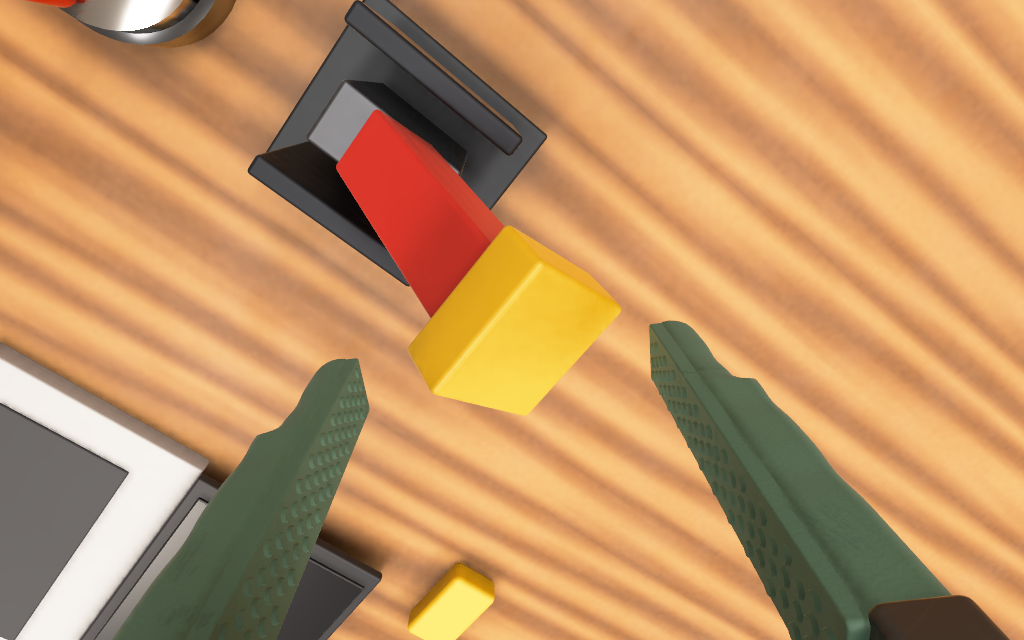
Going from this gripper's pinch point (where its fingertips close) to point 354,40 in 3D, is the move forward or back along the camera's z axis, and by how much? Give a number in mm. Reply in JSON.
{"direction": "forward", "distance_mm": 146}

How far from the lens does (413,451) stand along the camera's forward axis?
17.33 inches

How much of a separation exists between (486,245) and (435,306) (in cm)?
2.4

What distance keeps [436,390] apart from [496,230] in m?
0.061

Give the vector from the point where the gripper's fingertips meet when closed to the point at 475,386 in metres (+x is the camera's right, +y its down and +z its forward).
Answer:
(-0.009, 0.005, 0.000)

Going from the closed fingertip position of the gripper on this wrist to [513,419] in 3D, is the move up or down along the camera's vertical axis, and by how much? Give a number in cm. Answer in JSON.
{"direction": "down", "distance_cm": 6.0}

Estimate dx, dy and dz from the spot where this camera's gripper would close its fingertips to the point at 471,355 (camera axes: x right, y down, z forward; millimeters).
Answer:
(-9, -4, -10)

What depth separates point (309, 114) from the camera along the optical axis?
32.6 centimetres

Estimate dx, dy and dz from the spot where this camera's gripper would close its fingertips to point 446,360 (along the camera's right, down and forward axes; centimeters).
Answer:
(-1.6, -0.2, -0.7)

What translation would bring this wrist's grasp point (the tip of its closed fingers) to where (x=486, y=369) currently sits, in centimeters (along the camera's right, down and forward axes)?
(-0.6, 0.0, -0.2)

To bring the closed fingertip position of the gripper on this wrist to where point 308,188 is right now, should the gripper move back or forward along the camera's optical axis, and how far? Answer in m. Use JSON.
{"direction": "forward", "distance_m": 0.087}

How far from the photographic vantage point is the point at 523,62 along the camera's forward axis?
0.348 m

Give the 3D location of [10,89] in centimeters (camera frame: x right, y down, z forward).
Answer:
(-29.0, -13.3, 34.2)

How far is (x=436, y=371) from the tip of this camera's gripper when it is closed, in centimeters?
2.0

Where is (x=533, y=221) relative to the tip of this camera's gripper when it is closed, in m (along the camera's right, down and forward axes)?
(0.015, -0.077, 0.214)

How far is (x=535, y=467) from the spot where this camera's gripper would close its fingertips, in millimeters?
299

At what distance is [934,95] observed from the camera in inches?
14.29

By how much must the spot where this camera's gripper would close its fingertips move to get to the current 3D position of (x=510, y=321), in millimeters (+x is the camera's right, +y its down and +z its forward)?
(1, -13, -11)

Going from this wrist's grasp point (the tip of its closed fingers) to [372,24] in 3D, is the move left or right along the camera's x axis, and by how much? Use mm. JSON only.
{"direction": "left", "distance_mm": 53}

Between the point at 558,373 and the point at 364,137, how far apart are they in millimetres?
123
